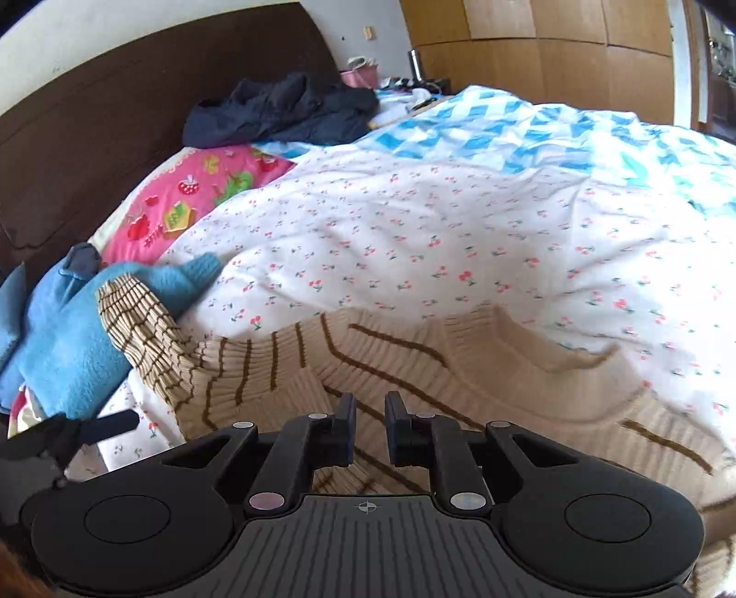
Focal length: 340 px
Query: How far off is the point at (211, 194) from whoever took this picture (inches)? Digits only.
Result: 23.5
Query: what depth is the point at (419, 135) at
(in inches) Digits only.
Result: 27.0
Query: Depth check: is the point at (490, 330) in front of the point at (338, 168) from the camera's point of view? Reply YES or NO.
Result: YES
